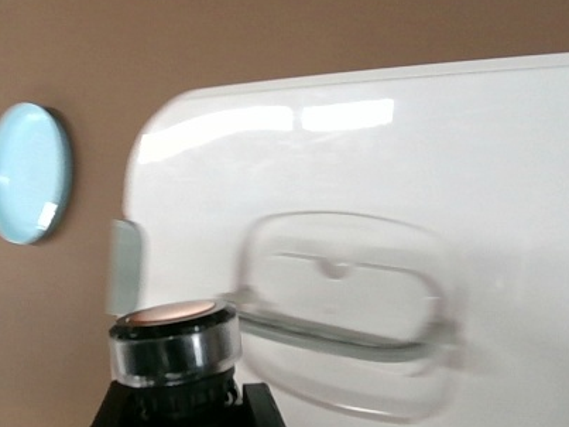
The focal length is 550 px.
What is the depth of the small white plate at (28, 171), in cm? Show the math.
Physical size ≈ 18.4 cm
Edge pixels: (19, 243), (36, 106)
Size in pixels = √((36 - 19)² + (243 - 106)²) = 138 px
Depth = focal length · physical size / size in pixels = 550 · 18.4 / 138 = 73.3 cm
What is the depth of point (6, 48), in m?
0.80
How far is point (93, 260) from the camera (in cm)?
64.9
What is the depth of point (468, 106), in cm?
23.6
